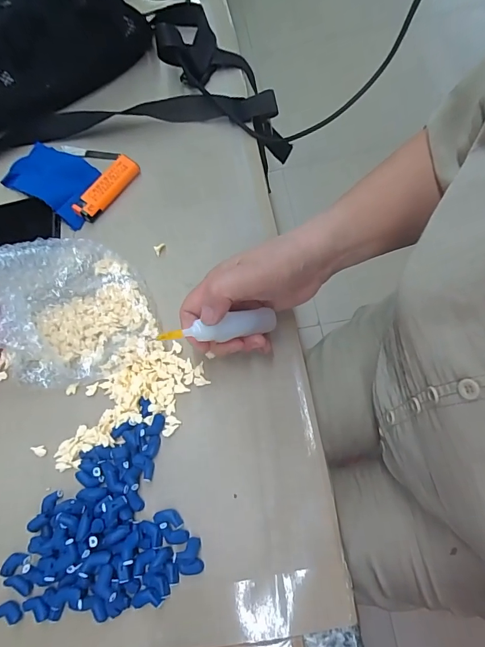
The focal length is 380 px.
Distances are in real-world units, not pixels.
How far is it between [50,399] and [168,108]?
334mm

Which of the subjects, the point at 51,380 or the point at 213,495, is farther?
the point at 51,380

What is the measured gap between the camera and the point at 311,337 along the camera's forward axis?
55.0 centimetres

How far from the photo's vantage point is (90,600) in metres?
0.254

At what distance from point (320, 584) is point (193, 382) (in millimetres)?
173

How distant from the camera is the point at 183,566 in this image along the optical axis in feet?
0.847

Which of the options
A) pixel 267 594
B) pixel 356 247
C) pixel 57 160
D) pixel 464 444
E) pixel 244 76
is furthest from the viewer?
pixel 244 76

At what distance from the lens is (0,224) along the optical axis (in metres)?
0.446

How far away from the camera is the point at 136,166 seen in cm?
42.0

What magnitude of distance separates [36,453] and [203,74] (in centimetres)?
44.8

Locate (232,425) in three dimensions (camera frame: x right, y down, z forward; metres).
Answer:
(-0.008, 0.085, 0.303)

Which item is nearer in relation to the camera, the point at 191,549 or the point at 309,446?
the point at 191,549

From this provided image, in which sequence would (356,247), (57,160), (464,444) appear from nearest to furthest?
(464,444) → (356,247) → (57,160)

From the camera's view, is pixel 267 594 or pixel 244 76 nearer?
pixel 267 594

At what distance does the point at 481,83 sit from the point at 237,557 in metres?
0.383

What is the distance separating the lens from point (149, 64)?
49.9 cm

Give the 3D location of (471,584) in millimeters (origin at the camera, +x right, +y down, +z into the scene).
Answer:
(219, 252, 346)

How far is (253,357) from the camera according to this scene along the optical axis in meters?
0.319

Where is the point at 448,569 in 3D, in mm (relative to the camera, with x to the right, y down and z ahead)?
(197, 238, 347)

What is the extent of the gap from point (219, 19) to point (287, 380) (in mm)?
556

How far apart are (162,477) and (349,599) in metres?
0.157

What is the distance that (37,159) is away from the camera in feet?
1.453

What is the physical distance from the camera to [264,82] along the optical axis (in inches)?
87.63
